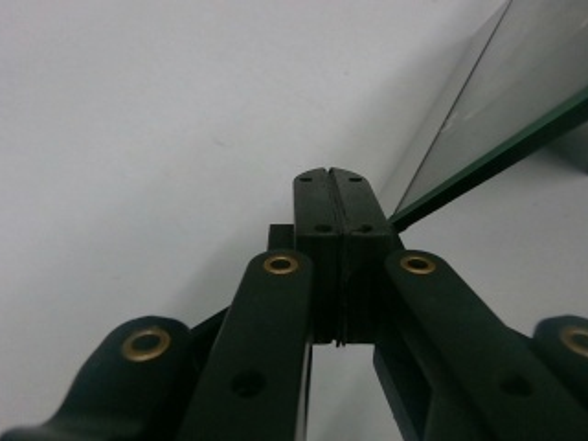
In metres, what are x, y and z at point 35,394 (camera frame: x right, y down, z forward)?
(-0.068, 0.046, 0.106)

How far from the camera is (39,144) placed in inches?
5.74

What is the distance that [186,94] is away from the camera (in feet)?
0.549

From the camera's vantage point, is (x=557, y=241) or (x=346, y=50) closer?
(x=557, y=241)

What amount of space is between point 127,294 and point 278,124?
0.088m

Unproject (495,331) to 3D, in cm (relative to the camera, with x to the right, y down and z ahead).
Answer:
(2.9, 1.6, 5.7)

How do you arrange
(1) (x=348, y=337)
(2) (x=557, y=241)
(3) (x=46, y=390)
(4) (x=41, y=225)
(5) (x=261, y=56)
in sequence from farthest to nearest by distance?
(5) (x=261, y=56)
(2) (x=557, y=241)
(4) (x=41, y=225)
(3) (x=46, y=390)
(1) (x=348, y=337)

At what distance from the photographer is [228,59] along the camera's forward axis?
0.181m

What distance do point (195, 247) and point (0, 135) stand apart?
0.277 feet

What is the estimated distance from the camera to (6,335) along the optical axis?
4.42 inches

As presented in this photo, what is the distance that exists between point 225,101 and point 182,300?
87 millimetres

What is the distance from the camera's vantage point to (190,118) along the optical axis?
161 mm

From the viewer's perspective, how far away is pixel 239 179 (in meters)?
0.149

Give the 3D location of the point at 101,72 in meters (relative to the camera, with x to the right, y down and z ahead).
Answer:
(-0.080, -0.062, 0.167)

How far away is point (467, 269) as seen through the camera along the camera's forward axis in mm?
143

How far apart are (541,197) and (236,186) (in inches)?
5.00

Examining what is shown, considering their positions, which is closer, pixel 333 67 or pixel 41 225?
pixel 41 225

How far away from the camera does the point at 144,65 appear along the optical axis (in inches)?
6.79

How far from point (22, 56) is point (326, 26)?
138mm

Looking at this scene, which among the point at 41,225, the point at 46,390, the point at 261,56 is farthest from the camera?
the point at 261,56

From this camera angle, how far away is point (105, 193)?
139mm

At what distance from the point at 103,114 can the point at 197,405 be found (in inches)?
5.53
